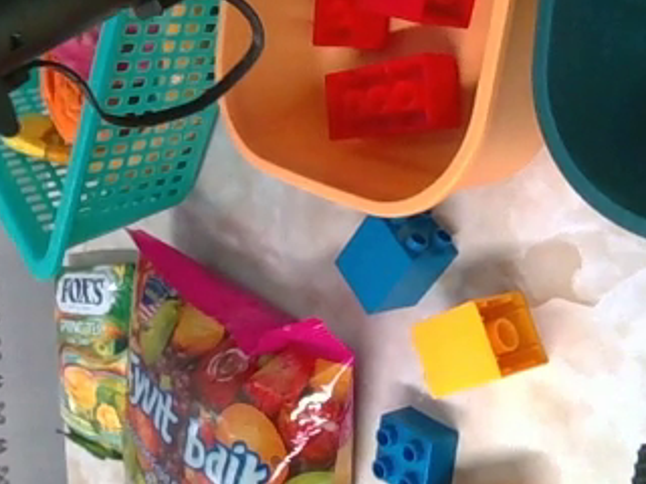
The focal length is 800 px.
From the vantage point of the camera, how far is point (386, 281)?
1.157 feet

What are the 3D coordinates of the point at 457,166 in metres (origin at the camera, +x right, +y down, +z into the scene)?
(0.045, -0.026, 0.271)

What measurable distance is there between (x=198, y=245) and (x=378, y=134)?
8.01 inches

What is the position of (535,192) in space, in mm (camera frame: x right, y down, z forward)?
(86, -20, 326)

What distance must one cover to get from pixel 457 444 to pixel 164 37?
9.83 inches

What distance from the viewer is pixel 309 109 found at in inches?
15.27

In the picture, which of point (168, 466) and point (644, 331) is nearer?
point (644, 331)

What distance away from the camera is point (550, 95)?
0.246 m

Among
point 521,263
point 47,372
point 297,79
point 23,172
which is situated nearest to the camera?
point 521,263

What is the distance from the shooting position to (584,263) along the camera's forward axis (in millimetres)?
312

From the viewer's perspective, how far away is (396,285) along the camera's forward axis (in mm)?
352

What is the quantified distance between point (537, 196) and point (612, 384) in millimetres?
78

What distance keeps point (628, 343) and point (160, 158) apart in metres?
0.288

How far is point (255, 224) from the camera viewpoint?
18.69 inches

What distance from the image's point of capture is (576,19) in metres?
0.250

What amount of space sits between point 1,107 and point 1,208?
1.117 ft

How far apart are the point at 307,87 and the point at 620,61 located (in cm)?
16.5

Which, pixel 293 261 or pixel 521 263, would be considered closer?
pixel 521 263

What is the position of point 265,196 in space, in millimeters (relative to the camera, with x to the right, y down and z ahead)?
(-34, -27, 464)

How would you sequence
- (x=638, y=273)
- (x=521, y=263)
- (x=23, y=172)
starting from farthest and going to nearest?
(x=23, y=172), (x=521, y=263), (x=638, y=273)

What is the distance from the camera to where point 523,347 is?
327mm

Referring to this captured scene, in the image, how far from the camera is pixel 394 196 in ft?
1.007

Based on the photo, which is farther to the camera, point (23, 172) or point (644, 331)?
point (23, 172)
